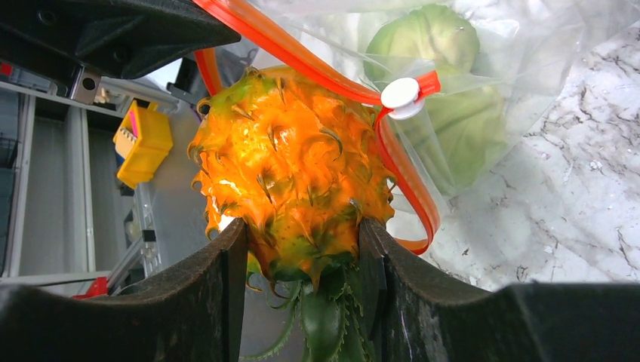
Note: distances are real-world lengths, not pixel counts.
**Question:** For the log: distance between pixel (146, 222) and pixel (176, 148)?
**Answer:** About 20.7 cm

**Question:** Checking: how far is pixel (512, 273) from pixel (90, 262)?
**Answer:** About 225.2 cm

**Question:** Work out how far pixel (90, 262) is from the camera's viewpoint.
**Answer:** About 189.2 cm

**Question:** What depth would a depth sensor at the camera report for pixel (176, 148)?
**Answer:** About 74.1 cm

**Question:** Can you measure pixel (225, 97) to pixel (222, 178)?
**Answer:** About 3.6 cm

**Question:** Please verify whether the lens is less than 21 cm from pixel (238, 151). (Y/N)
**Answer:** Y

